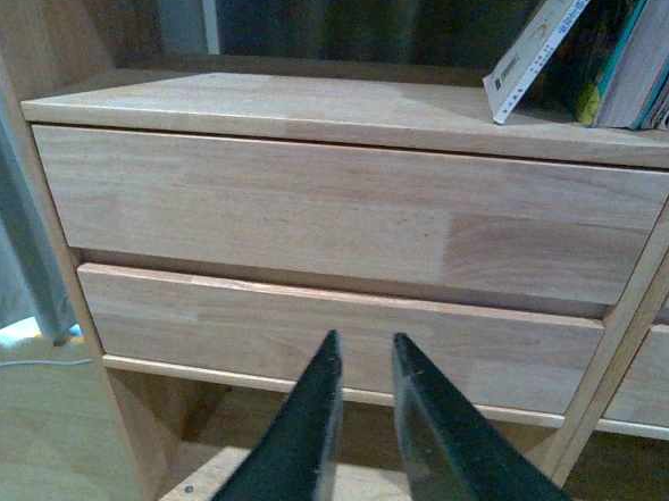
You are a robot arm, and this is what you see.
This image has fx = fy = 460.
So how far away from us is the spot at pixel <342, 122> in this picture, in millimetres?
369
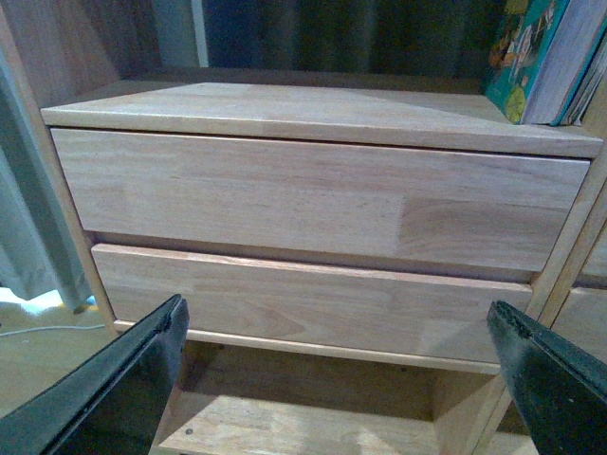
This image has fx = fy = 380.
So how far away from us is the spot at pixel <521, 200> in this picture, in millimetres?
376
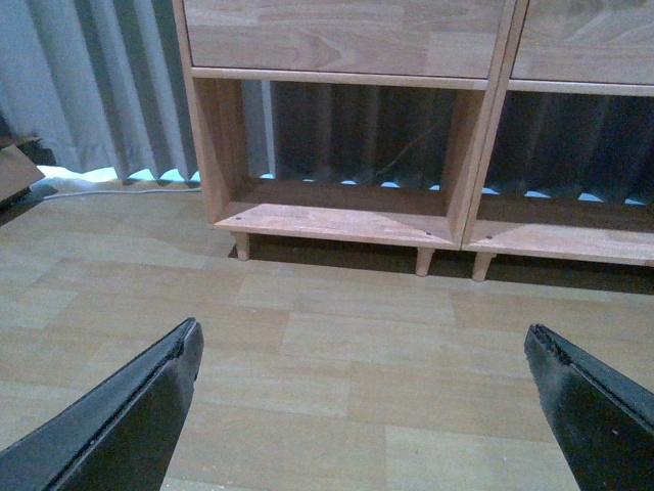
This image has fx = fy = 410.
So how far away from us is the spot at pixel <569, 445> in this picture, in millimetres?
86
